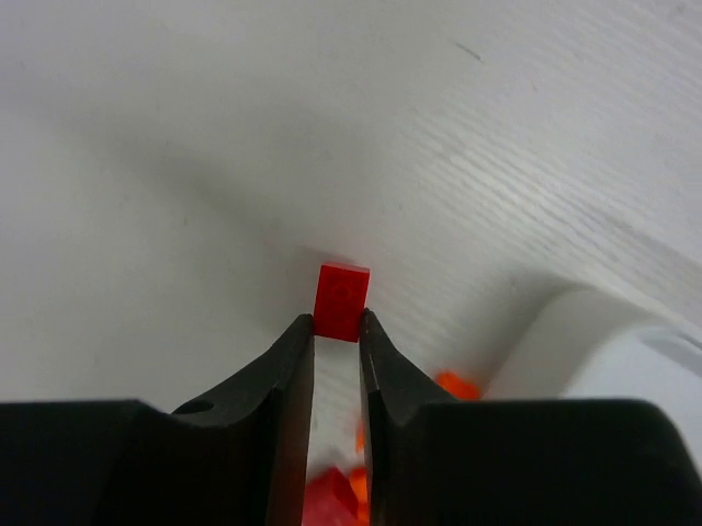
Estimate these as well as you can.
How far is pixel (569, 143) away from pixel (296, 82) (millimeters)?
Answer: 94
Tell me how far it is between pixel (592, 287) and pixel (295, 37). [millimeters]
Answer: 134
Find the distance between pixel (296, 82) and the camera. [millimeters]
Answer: 144
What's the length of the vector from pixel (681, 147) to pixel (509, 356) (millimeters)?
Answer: 91
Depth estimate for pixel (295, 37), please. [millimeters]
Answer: 141
